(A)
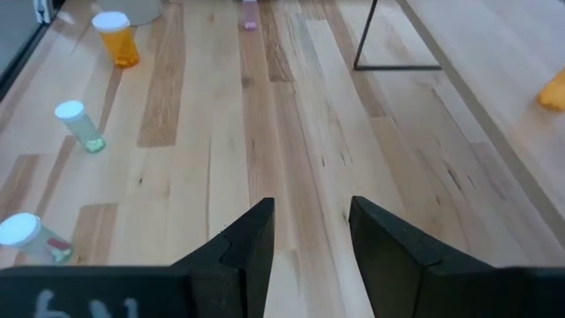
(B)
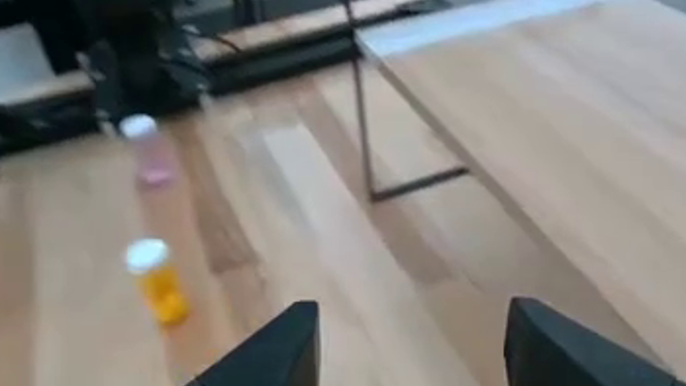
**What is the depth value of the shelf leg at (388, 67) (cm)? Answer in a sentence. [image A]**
The shelf leg at (388, 67) has a depth from the camera of 48.5 centimetres.

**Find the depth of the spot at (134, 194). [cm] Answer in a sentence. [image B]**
The spot at (134, 194) has a depth from the camera of 58.7 centimetres.

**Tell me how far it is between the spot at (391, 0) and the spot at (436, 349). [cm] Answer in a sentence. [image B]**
The distance from the spot at (391, 0) to the spot at (436, 349) is 60.0 centimetres.

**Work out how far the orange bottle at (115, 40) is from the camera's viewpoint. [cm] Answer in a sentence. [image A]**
Relative to the camera, the orange bottle at (115, 40) sits at a depth of 40.0 centimetres.

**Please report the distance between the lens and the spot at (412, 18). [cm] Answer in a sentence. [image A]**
The spot at (412, 18) appears at a camera distance of 30.4 centimetres.

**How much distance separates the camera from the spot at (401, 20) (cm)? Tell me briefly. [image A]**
The spot at (401, 20) sits 58.7 centimetres from the camera.

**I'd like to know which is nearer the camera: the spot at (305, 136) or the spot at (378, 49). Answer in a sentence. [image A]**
From the camera's viewpoint, the closer of the spot at (305, 136) and the spot at (378, 49) is the spot at (305, 136).

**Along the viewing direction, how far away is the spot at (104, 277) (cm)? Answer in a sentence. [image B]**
Measured from the camera, the spot at (104, 277) is 49.8 centimetres away.

